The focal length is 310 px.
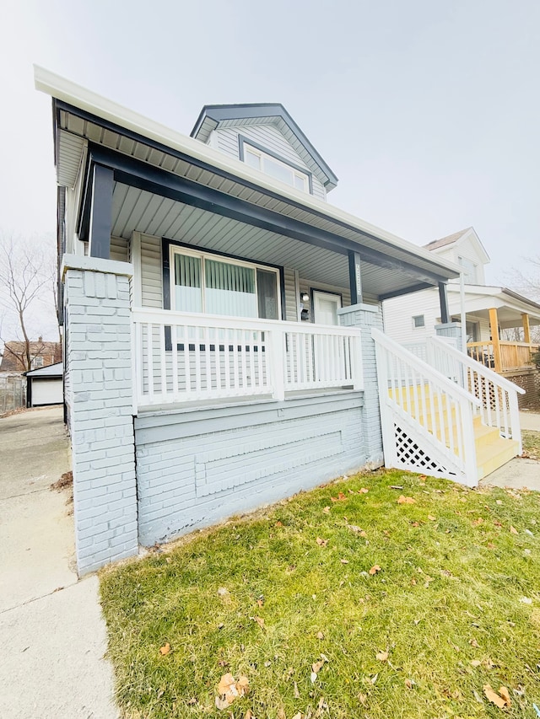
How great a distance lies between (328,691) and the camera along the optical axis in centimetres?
149

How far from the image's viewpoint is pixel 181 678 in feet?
5.19

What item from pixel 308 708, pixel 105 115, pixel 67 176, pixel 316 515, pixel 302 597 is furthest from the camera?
pixel 67 176

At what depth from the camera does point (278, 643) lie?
177 cm

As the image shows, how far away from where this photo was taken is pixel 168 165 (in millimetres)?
3293

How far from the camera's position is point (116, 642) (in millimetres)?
1812

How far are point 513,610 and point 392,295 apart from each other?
7894 mm

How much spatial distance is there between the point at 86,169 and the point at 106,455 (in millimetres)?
2799

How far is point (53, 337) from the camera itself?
29.6m

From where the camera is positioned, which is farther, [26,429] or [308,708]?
[26,429]

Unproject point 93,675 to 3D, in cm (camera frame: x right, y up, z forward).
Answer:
(-93, -166, 162)

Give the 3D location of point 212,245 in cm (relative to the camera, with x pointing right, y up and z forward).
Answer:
(-101, 199, 542)

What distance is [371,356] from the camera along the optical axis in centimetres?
496

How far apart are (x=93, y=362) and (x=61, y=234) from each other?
351 inches

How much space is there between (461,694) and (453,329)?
6.87m

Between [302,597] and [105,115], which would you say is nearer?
[302,597]

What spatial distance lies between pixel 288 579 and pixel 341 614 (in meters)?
0.48

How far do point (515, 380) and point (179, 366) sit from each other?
41.0 feet

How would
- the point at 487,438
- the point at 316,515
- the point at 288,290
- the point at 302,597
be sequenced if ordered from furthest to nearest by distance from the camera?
the point at 288,290 → the point at 487,438 → the point at 316,515 → the point at 302,597

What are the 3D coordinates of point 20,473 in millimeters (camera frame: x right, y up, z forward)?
(-4144, -1893, 5145)

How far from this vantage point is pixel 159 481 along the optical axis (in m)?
2.89

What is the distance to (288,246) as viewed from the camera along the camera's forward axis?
221 inches

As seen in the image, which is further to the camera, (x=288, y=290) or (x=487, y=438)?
(x=288, y=290)
